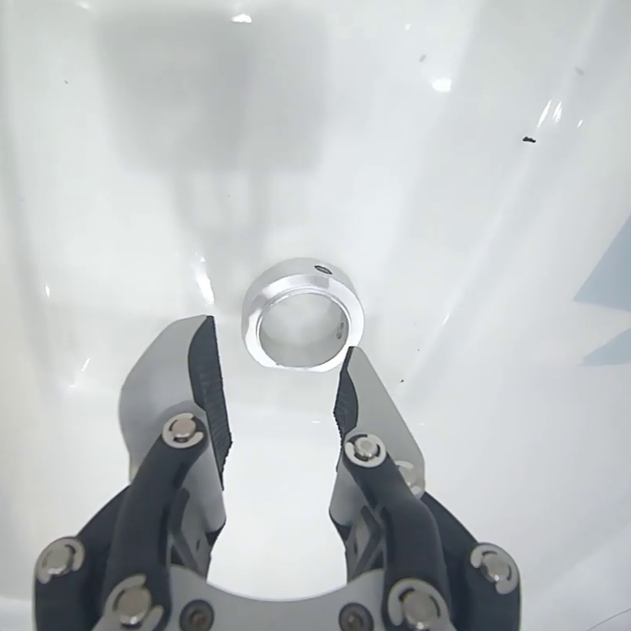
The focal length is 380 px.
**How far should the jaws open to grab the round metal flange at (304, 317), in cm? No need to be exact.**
It's about 5cm across.

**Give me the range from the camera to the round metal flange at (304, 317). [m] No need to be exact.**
That's 0.16m.

